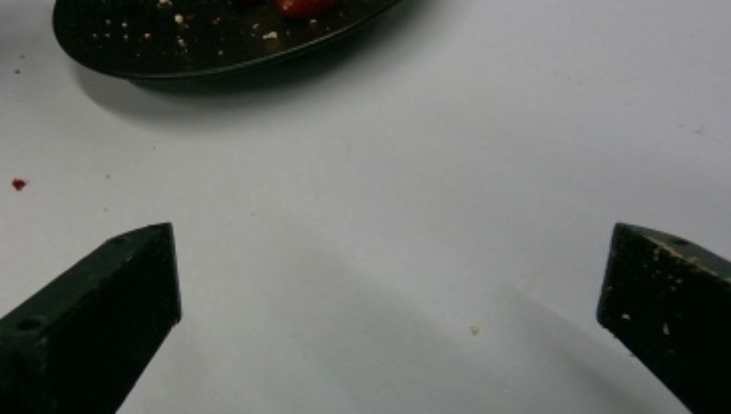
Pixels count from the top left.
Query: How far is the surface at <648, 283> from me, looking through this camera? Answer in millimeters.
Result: 79 mm
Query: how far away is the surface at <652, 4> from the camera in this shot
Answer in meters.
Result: 0.189 m
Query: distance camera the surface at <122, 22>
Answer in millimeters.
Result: 213 mm
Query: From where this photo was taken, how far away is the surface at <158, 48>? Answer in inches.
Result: 7.6 in
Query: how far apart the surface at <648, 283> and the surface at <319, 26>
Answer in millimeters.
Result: 152 mm
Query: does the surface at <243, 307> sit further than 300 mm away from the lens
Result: No
